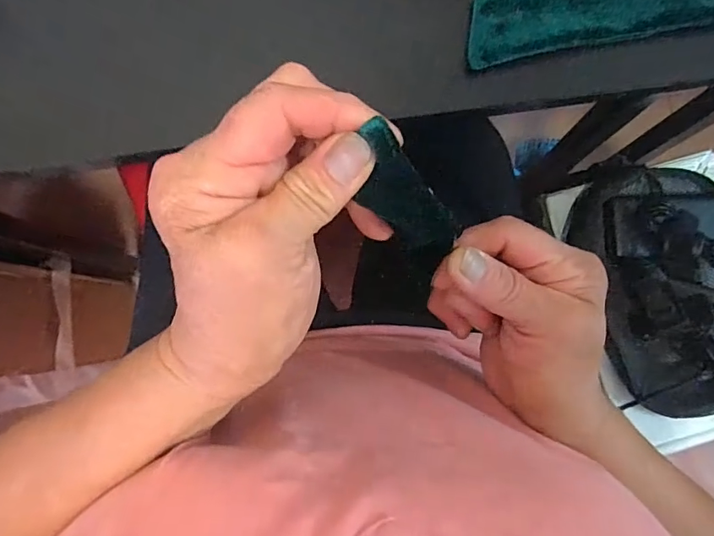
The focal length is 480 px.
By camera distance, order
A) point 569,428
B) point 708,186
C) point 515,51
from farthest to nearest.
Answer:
point 708,186, point 515,51, point 569,428

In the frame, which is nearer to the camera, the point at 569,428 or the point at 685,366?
the point at 569,428

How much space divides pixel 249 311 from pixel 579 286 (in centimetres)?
15.6

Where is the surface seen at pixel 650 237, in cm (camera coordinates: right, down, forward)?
(32.4, -3.3, 50.7)

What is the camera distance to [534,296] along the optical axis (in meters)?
0.222

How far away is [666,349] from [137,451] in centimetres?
51.1

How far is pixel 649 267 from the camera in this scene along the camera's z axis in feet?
1.652

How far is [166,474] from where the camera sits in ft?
0.685

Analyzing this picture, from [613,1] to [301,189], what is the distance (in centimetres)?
23.2

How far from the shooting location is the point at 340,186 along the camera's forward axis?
7.08 inches

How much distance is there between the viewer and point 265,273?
0.539 ft

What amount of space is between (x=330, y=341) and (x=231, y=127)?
21.9cm

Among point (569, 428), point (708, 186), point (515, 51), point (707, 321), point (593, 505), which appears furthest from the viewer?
point (708, 186)

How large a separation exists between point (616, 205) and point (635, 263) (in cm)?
7.0

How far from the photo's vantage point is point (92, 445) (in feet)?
0.689

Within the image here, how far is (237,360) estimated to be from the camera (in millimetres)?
184

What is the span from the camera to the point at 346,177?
17.9cm

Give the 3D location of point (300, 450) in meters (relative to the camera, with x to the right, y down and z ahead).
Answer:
(-0.026, 0.084, 0.223)

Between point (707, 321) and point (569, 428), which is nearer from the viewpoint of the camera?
point (569, 428)

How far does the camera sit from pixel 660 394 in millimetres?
504

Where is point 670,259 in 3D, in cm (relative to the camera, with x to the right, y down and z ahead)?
(33.6, -0.9, 49.1)

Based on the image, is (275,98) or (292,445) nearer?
(275,98)

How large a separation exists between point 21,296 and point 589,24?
2.415 feet
